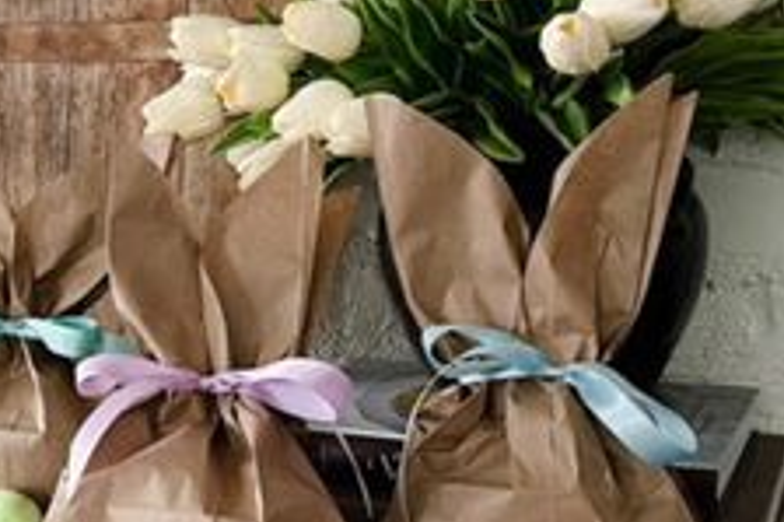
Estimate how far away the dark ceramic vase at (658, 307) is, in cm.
94.4
